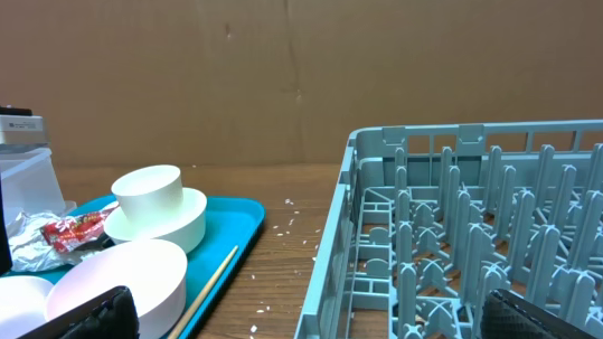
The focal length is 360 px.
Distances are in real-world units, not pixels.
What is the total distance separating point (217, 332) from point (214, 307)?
33 millimetres

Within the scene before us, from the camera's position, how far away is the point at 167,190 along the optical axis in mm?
406

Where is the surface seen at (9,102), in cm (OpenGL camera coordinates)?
(-57.7, 13.3, -72.3)

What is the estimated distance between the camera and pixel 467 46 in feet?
1.703

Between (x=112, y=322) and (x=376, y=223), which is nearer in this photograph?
(x=112, y=322)

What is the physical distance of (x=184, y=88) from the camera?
0.632 metres

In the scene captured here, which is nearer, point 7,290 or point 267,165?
point 7,290

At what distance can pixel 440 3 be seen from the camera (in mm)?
503

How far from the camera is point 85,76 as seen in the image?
26.09 inches

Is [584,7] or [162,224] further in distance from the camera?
[584,7]

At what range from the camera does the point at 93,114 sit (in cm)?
69.5

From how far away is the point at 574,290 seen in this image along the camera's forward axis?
227mm

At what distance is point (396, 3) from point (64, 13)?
54.7cm

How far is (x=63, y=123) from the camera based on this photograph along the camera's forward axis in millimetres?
719

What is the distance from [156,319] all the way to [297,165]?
387mm

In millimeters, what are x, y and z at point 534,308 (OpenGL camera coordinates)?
(51, -30, -78)

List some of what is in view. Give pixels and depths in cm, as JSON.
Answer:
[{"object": "wrapper", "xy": [66, 232], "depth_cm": 44.2}, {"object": "napkin", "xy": [34, 247], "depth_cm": 42.7}, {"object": "cup", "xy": [145, 187], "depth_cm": 40.7}]

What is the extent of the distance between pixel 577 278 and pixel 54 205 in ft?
2.063
